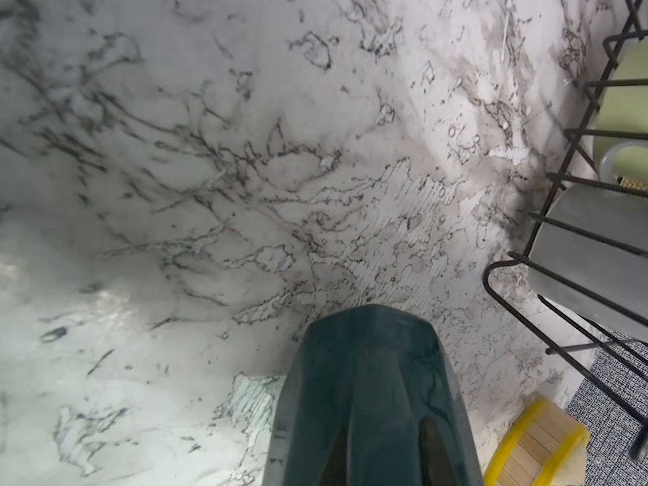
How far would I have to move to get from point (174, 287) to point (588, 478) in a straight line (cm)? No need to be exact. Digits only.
82

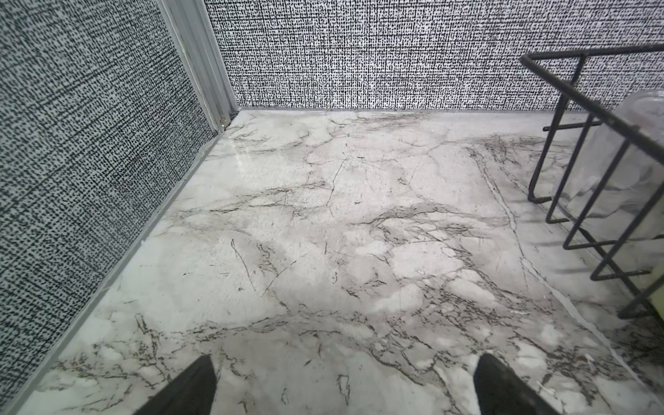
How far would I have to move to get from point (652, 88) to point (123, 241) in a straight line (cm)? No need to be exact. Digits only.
73

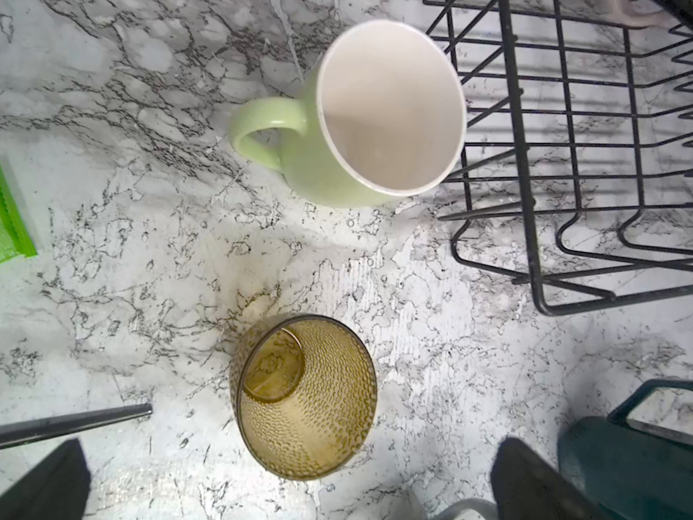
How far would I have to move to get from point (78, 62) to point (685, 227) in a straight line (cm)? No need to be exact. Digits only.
56

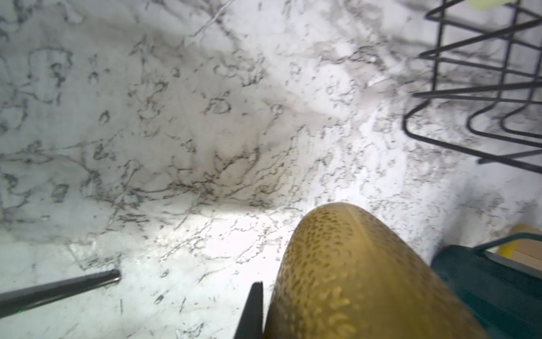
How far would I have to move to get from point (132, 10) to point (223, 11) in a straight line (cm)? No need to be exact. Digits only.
5

